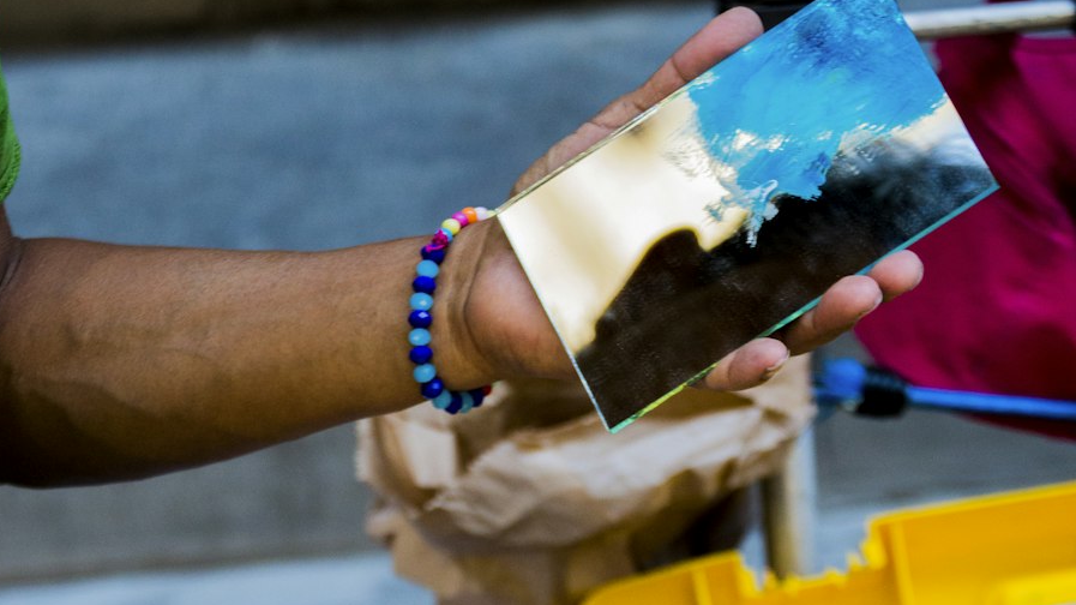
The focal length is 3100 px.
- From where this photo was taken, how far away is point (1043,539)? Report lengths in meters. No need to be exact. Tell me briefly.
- Estimated at 1.7 meters.
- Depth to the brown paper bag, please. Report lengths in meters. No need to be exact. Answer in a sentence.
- Its depth is about 1.7 meters.
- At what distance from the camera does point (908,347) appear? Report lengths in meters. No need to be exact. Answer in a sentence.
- It's 1.7 meters away.
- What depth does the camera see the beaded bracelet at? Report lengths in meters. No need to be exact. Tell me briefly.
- 1.3 meters from the camera.
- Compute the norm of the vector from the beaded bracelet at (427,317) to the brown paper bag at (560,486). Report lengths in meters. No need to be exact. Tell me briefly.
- About 0.4 meters.
